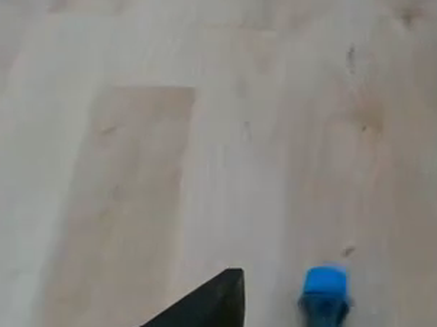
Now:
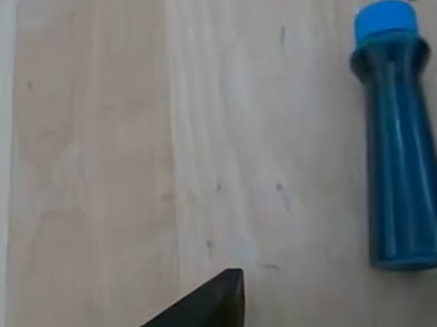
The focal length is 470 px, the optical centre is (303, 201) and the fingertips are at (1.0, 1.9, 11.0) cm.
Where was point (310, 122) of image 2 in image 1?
out of view
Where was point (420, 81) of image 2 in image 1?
out of view
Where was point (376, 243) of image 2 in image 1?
out of view
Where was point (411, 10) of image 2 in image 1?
[343, 276]
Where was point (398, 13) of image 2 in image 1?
[333, 280]
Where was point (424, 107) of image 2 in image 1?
out of view
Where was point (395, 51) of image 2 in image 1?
[326, 307]
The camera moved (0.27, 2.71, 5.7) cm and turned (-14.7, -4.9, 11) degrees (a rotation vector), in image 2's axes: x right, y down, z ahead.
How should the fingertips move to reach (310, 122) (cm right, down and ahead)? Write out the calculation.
In image 1: out of view, so can't triangulate
Depth ≈ 12.9 cm
Right of the camera = (x − centre x) × depth ÷ focal length = (310 − 303) × 12.9 ÷ 470 = 0.2 cm
Down from the camera = (y − centre y) × depth ÷ focal length = (122 − 201) × 12.9 ÷ 470 = -2.2 cm
Offset = (right, down, depth) − fingertips = (0.2, -2.2, 12.9) − (1.0, 1.9, 11.0) = (-0.8, -4.1, 1.9) cm
Is that point where the fingertips would close? no
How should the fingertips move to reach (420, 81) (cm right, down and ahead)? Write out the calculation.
In image 1: out of view, so can't triangulate
Depth ≈ 11.8 cm
Right of the camera = (x − centre x) × depth ÷ focal length = (420 − 303) × 11.8 ÷ 470 = 2.9 cm
Down from the camera = (y − centre y) × depth ÷ focal length = (81 − 201) × 11.8 ÷ 470 = -3.0 cm
Offset = (right, down, depth) − fingertips = (2.9, -3.0, 11.8) − (1.0, 1.9, 11.0) = (1.9, -4.9, 0.8) cm
Is that point where the fingertips would close? no
